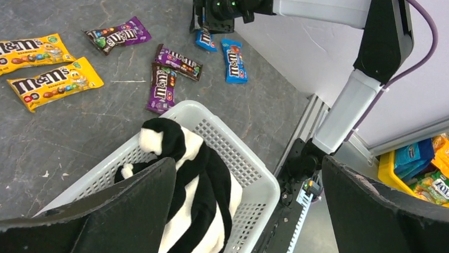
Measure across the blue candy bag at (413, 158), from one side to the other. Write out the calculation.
Real span: about 8.9 cm
Edges: (409, 145), (418, 172)
Span in pixels = sqrt((418 - 409)^2 + (172 - 145)^2) = 28 px
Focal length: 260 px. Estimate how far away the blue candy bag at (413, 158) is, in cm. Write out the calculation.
Distance from the camera = focal length * real span / span in pixels = 260 * 8.9 / 28 = 82.6 cm
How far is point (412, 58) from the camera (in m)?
0.65
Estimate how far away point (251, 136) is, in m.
0.66
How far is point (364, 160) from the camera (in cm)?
86.6
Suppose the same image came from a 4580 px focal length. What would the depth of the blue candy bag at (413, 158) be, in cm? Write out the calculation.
Distance from the camera = focal length * real span / span in pixels = 4580 * 8.9 / 28 = 1455.8 cm
